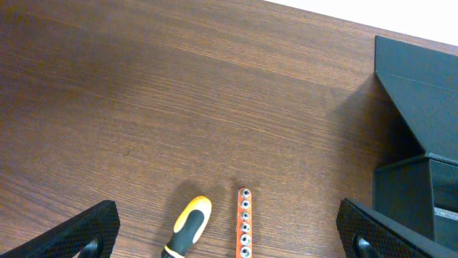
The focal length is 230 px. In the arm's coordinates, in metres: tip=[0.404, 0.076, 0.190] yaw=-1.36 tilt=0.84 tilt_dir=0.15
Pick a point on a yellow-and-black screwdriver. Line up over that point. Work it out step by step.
Yellow-and-black screwdriver: pixel (189, 226)
Where the gripper would land: (216, 218)
Error right in the picture ≈ -0.029 m
Error up in the picture ≈ -0.008 m
Picture right, in the arm's axes = (cos(yaw), sin(yaw)) = (cos(-1.36), sin(-1.36)) = (0.209, -0.978)
Picture up, in the arm's axes = (-sin(yaw), cos(yaw)) = (0.978, 0.209)
Move = error right × picture right + error up × picture up = -0.029 × (0.209, -0.978) + (-0.008) × (0.978, 0.209) = (-0.014, 0.027) m
Target = tip + move = (0.404, 0.076) + (-0.014, 0.027) = (0.390, 0.103) m
Length of the move = √((-0.014)² + 0.027²) = 0.030 m
Lined up to begin with (within 0.02 m)? 0.030 ≥ 0.02, so no
